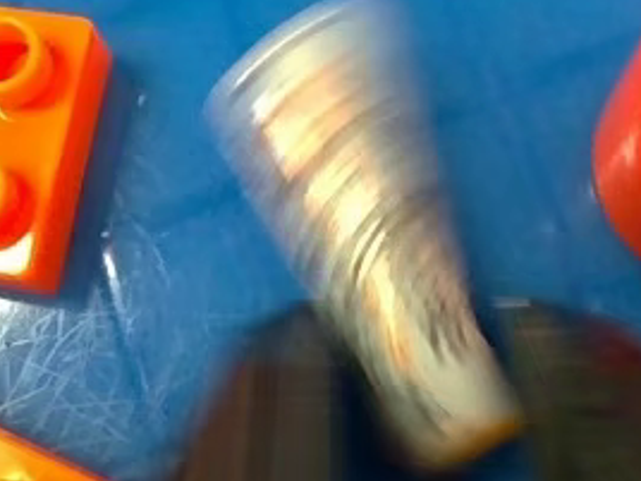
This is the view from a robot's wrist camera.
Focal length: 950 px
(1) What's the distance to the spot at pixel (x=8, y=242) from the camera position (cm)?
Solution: The spot at pixel (x=8, y=242) sits about 10.1 centimeters away.
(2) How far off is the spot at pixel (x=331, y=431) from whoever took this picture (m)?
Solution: About 0.074 meters from the camera.
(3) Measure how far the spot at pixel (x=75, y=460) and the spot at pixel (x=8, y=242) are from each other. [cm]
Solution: approx 2.5 centimeters
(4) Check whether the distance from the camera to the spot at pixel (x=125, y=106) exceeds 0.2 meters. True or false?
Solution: false
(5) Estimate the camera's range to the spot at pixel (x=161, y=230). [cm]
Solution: Somewhere near 11.1 centimeters.
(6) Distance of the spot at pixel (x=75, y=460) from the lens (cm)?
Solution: Estimated at 10.3 centimeters.
